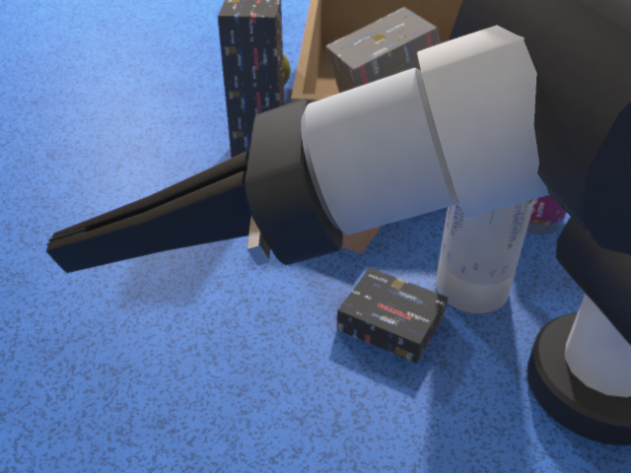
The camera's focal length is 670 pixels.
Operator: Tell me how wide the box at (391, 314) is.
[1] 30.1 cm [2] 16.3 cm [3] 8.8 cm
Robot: [3]
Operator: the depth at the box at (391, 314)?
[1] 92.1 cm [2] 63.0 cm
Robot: [2]
